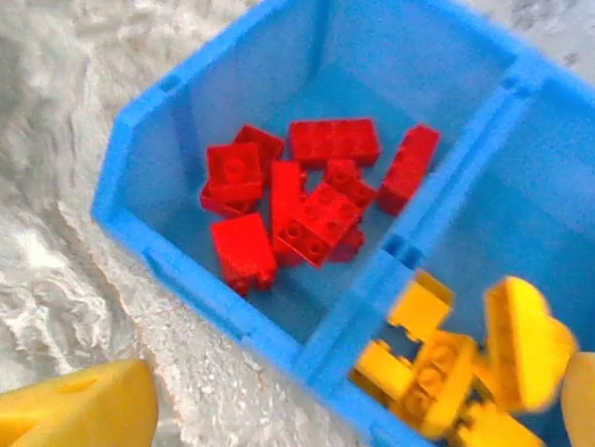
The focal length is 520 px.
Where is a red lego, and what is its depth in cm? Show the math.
Position in the image: (242, 246)
Edge pixels: (234, 220), (254, 284)
Size in pixels = √((254 − 234)² + (284 − 220)²) = 67 px
True size ≈ 4.1 cm
Depth = focal length × true size / size in pixels = 520 × 4.1 / 67 = 31.8 cm
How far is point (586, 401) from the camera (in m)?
0.085
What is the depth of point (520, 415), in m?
0.320
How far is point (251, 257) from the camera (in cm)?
31.1
